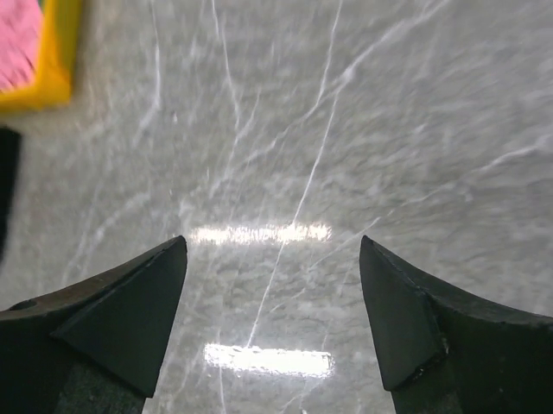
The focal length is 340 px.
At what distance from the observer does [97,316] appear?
81 millimetres

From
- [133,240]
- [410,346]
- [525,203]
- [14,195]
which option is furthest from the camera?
[14,195]

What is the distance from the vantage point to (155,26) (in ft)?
1.639

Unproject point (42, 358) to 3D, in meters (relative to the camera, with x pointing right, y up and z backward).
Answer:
(-0.045, -0.029, -0.063)

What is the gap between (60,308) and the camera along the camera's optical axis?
75mm

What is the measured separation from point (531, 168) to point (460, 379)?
1.036 ft

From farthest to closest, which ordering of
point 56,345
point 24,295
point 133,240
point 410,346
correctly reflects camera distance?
point 24,295 → point 133,240 → point 410,346 → point 56,345

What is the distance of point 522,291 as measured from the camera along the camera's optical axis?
29.2cm

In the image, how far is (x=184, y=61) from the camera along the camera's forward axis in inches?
18.40

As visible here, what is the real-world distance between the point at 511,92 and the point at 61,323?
0.391 metres

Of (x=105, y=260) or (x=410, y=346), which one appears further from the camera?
(x=105, y=260)

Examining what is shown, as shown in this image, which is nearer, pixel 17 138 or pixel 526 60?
pixel 526 60

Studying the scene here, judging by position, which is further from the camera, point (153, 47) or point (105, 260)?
point (153, 47)

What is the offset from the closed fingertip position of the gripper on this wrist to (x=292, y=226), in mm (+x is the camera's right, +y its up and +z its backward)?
(15, -4, -222)

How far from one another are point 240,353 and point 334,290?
0.124 metres

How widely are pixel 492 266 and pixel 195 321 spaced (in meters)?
0.311

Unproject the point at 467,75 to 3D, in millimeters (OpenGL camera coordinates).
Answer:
(186, 132, -340)

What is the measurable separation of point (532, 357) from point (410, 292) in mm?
40

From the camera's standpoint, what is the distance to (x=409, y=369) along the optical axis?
90mm

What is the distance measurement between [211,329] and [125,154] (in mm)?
268

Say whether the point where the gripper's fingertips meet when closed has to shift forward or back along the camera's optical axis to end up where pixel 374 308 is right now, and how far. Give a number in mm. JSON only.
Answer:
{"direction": "back", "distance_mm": 25}

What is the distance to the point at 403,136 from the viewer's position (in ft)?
1.148

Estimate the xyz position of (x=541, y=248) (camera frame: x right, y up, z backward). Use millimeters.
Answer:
(225, -38, -293)

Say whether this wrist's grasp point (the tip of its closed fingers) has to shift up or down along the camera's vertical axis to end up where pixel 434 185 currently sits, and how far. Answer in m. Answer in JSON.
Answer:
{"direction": "up", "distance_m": 0.038}

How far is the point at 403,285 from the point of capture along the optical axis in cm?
9.4

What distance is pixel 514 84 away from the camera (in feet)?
1.063

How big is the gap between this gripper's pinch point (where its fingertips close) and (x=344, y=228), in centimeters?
21.4
